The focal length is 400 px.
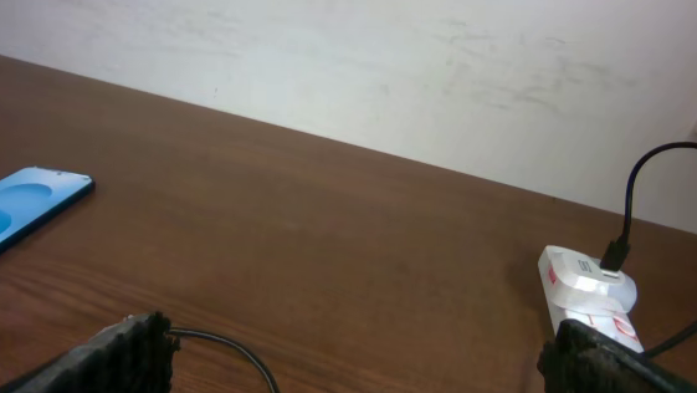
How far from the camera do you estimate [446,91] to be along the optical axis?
56.4 centimetres

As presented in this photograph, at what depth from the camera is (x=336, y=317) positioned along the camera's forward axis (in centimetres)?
32.6

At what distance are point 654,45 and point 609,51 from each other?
50 mm

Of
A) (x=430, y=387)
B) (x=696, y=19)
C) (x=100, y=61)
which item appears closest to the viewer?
(x=430, y=387)

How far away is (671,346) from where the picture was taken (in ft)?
1.167

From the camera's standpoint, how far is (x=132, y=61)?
2.167ft

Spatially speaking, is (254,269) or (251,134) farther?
(251,134)

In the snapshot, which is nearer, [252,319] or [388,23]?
[252,319]

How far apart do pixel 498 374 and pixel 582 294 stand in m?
0.101

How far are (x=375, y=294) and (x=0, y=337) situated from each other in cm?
26.4

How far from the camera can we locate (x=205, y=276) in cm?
34.3

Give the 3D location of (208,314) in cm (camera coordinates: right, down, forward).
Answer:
(-10.6, 8.9, 31.0)

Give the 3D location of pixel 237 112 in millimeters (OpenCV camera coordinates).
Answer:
(-179, -136, 659)

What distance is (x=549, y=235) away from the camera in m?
0.494

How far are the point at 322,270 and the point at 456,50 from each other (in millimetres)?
355

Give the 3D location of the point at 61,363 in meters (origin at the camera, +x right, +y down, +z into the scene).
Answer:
(-0.048, 0.028, 0.069)

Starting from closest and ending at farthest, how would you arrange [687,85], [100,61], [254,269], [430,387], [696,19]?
[430,387]
[254,269]
[696,19]
[687,85]
[100,61]

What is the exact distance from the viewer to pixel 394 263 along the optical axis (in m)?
0.398

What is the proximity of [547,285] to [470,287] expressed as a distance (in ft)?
0.224

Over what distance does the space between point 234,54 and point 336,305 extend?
444mm

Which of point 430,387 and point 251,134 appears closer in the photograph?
point 430,387

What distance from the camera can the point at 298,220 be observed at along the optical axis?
43.5cm

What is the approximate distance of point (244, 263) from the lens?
36.4 centimetres
